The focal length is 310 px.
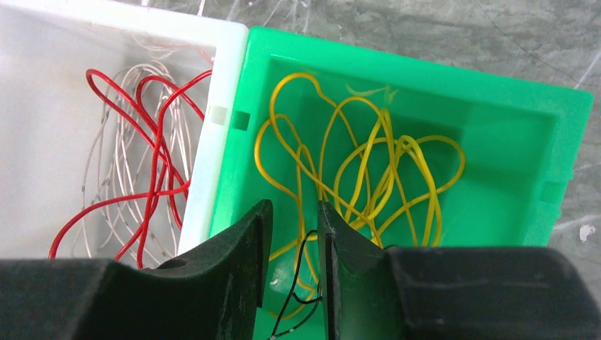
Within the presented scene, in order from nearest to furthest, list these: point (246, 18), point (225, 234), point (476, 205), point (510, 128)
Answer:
point (225, 234) < point (510, 128) < point (476, 205) < point (246, 18)

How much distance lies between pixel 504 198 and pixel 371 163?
0.072 meters

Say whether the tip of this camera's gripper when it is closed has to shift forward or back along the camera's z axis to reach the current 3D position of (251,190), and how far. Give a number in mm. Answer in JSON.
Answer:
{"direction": "back", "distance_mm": 18}

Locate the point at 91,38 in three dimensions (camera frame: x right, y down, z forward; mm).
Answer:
(-104, -63, 148)

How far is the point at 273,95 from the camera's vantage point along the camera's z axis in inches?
4.90

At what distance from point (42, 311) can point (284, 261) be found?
163mm

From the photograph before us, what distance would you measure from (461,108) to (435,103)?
0.034ft

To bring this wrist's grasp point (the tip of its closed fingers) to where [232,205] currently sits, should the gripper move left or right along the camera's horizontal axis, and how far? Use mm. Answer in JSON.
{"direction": "left", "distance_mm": 23}

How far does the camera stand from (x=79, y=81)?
16.8 cm

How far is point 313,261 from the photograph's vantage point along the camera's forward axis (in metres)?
0.187

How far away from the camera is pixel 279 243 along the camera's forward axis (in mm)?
188

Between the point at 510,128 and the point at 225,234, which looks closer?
the point at 225,234

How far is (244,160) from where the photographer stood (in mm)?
118

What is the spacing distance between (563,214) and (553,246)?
1.9cm

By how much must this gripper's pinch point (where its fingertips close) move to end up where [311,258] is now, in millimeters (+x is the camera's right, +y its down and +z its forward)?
(9, 36, 37)

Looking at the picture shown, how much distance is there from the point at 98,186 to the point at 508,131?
0.226 m

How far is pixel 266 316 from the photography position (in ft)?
0.607

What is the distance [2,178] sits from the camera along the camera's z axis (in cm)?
14.5

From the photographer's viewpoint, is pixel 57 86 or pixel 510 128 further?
pixel 57 86

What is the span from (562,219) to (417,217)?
84 millimetres

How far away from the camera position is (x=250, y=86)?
11.5 centimetres

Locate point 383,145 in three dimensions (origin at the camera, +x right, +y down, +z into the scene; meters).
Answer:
(0.044, -0.013, 0.176)

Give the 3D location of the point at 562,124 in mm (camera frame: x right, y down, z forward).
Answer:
(86, -15, 102)

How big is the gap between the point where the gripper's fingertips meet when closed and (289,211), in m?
0.035

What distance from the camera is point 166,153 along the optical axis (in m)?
0.186

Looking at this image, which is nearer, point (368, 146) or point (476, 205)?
point (476, 205)

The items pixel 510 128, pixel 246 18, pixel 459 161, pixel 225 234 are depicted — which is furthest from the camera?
pixel 246 18
